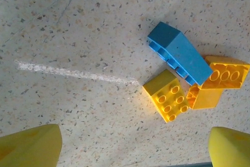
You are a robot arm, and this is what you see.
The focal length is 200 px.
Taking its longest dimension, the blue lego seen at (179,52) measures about 70 millimetres.
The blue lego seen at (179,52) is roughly 26 millimetres across.
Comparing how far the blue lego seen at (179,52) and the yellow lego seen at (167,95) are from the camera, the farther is the yellow lego.
